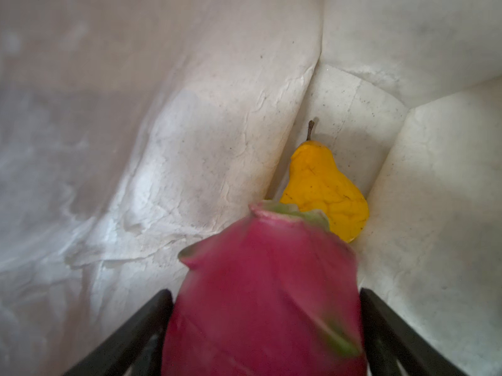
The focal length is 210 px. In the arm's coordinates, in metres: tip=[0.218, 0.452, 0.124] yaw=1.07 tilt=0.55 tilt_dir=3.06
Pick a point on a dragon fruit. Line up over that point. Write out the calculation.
Dragon fruit: at (266, 314)
Going straight down, the gripper lands at: (262, 301)
Gap right in the picture ≈ 0.008 m
Gap up in the picture ≈ 0.010 m, after correcting for the viewing angle (in raw pixels, the point is below the landing spot)
Picture right, in the arm's axes = (cos(yaw), sin(yaw)) = (cos(1.07), sin(1.07)) = (0.480, 0.877)
Picture up, in the arm's axes = (-sin(yaw), cos(yaw)) = (-0.877, 0.480)
Move = gap right × picture right + gap up × picture up = 0.008 × (0.480, 0.877) + 0.010 × (-0.877, 0.480) = (-0.005, 0.012) m
New position = tip + move = (0.218, 0.452) + (-0.005, 0.012) = (0.213, 0.464) m
Length of the move = √((-0.005)² + 0.012²) = 0.013 m
Lined up before the move (within 0.02 m)? 0.013 < 0.02, so yes
